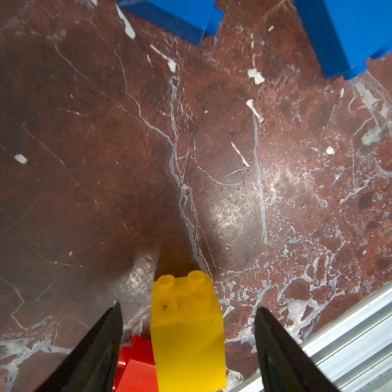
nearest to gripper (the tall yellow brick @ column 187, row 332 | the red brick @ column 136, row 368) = the tall yellow brick
